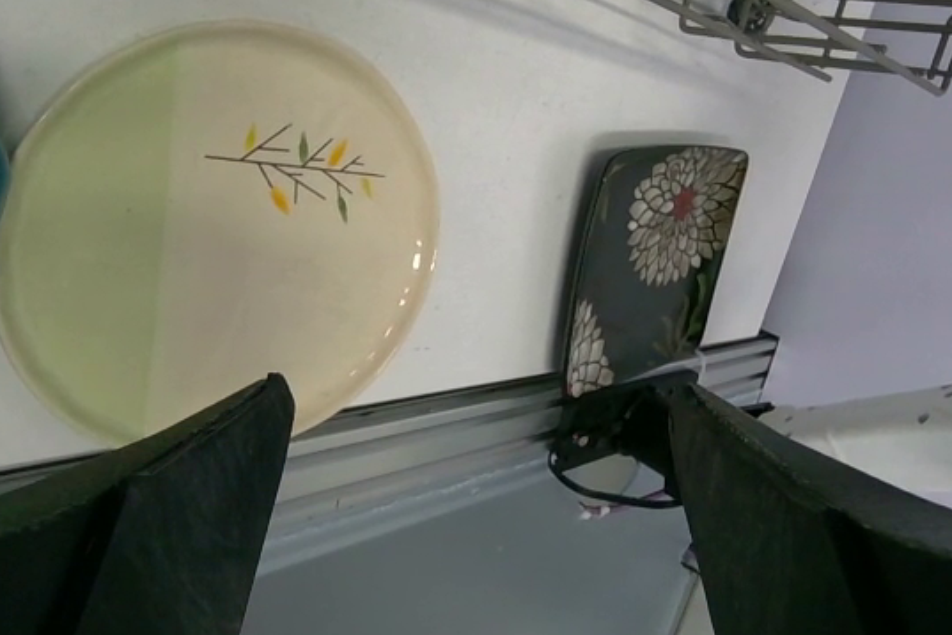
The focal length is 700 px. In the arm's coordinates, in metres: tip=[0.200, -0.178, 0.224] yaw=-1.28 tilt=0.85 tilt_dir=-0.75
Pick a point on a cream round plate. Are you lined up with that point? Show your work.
Cream round plate: pixel (218, 222)
Going straight down, the gripper lands at: (141, 179)
Gap right in the image ≈ 0.028 m
Gap up in the image ≈ -0.026 m
Image right, in the arm's axes = (cos(yaw), sin(yaw)) = (cos(-1.28), sin(-1.28)) = (0.287, -0.958)
Image up, in the arm's axes = (-sin(yaw), cos(yaw)) = (0.958, 0.287)
Move = gap right × image right + gap up × image up = 0.028 × (0.287, -0.958) + (-0.026) × (0.958, 0.287) = (-0.017, -0.034) m
New position = tip + move = (0.200, -0.178) + (-0.017, -0.034) = (0.183, -0.212) m
Length of the move = √((-0.017)² + (-0.034)²) = 0.038 m
Lined up (within 0.02 m)? 0.038 ≥ 0.02, so no
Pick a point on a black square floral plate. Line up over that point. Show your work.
Black square floral plate: pixel (663, 201)
Going straight down, the gripper lands at: (141, 179)
Gap right in the image ≈ 0.369 m
Gap up in the image ≈ -0.094 m
Image right, in the arm's axes = (cos(yaw), sin(yaw)) = (cos(-1.28), sin(-1.28)) = (0.287, -0.958)
Image up, in the arm's axes = (-sin(yaw), cos(yaw)) = (0.958, 0.287)
Move = gap right × image right + gap up × image up = 0.369 × (0.287, -0.958) + (-0.094) × (0.958, 0.287) = (0.016, -0.380) m
New position = tip + move = (0.200, -0.178) + (0.016, -0.380) = (0.216, -0.558) m
Length of the move = √(0.016² + (-0.380)²) = 0.380 m
Lined up already (within 0.02 m)? 0.380 ≥ 0.02, so no
